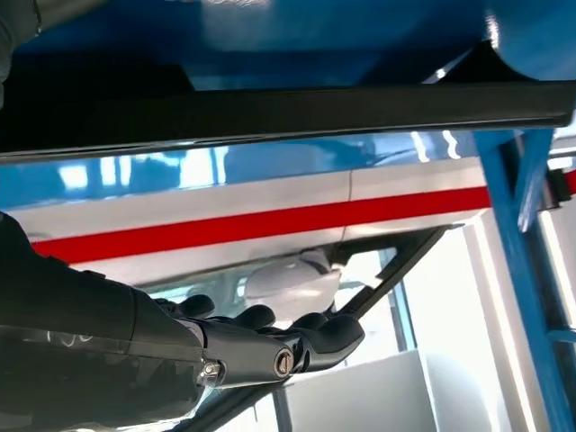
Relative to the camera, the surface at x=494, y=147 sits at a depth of 44 cm.
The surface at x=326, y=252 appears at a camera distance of 81 cm.
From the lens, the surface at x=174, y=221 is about 49 cm away.
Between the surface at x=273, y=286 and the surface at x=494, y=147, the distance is 42 cm.
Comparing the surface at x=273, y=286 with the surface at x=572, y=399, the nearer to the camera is the surface at x=572, y=399.
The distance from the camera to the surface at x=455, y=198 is 62 cm.
